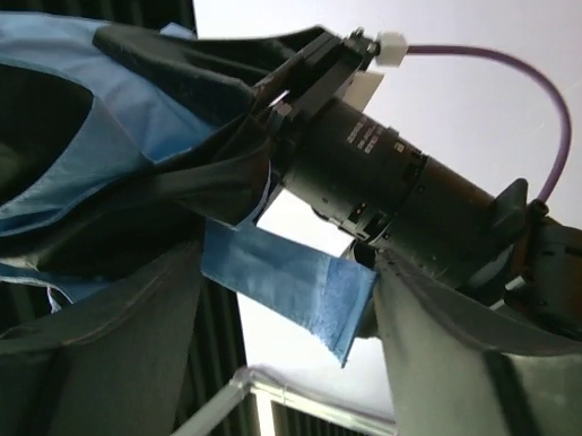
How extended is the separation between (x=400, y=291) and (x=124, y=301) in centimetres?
6.6

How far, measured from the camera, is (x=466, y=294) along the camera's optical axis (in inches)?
8.66

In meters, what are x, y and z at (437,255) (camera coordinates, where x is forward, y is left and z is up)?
(0.212, -0.070, -0.018)

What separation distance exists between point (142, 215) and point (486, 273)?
15.9cm

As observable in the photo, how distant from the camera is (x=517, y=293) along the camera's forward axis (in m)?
0.20

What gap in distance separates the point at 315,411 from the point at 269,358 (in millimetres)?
150

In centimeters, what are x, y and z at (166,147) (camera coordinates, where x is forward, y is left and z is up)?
(18.1, 5.1, 2.9)

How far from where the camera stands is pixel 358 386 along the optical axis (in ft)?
2.96

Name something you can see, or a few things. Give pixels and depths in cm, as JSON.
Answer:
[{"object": "blue closure strap", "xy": [292, 282], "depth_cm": 17.6}]

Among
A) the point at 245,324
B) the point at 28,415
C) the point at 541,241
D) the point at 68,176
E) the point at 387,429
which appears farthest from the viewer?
the point at 245,324

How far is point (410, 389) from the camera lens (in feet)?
0.35

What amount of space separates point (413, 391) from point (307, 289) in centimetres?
7.4

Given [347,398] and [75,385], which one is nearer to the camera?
[75,385]

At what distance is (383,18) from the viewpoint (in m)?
0.59

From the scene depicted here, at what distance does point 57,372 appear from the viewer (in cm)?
6.2

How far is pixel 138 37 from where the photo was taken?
0.20m

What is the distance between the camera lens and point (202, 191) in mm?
141

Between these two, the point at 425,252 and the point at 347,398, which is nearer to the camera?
the point at 425,252
